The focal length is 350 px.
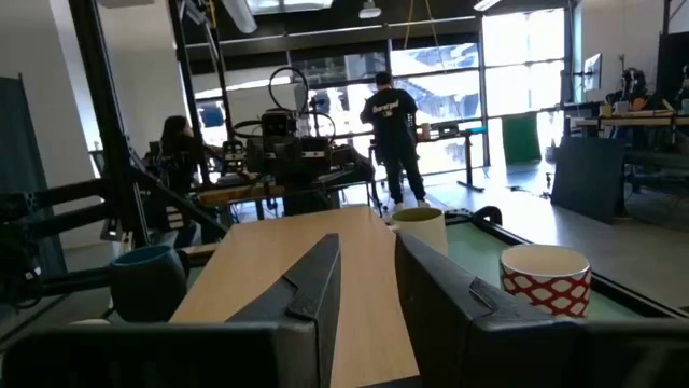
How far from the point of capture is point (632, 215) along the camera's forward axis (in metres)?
2.401

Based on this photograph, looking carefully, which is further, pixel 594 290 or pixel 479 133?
pixel 479 133

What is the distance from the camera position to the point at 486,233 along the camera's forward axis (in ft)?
2.324

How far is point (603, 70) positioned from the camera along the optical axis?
3.230 metres

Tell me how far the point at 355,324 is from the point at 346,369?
3.0 centimetres

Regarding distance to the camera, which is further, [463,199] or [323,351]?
[463,199]

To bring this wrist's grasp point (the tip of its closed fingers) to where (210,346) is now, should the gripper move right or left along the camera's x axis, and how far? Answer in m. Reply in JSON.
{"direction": "left", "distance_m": 0.023}

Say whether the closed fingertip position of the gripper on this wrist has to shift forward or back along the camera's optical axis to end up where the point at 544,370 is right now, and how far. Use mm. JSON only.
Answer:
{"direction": "back", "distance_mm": 65}

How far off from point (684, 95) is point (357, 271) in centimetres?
337.6

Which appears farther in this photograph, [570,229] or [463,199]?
[463,199]

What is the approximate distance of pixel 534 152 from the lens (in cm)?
354.0

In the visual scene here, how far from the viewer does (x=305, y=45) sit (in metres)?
3.530

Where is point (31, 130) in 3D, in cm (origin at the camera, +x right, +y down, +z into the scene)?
(-249.2, -51.0, 276.3)

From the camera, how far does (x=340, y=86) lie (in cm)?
366.4

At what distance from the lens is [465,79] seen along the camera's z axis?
3.879 m

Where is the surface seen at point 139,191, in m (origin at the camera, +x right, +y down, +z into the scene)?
(-0.408, -0.007, 0.693)

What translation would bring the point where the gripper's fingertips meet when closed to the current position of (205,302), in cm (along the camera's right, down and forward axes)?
(-10.0, 5.1, 11.7)

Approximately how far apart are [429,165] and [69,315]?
3.564 metres

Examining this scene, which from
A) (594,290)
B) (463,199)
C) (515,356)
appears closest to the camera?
(515,356)

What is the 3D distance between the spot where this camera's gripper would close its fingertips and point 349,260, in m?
0.176

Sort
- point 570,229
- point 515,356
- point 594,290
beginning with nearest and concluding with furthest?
point 515,356
point 594,290
point 570,229

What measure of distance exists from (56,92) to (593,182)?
4.199m

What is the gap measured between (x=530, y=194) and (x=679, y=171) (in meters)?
1.094

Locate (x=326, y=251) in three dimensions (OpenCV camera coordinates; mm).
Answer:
(-4, 15, 92)

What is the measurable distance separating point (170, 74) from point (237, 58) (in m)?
0.661

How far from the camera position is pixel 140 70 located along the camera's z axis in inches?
130.95

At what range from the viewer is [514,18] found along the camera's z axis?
3.789m
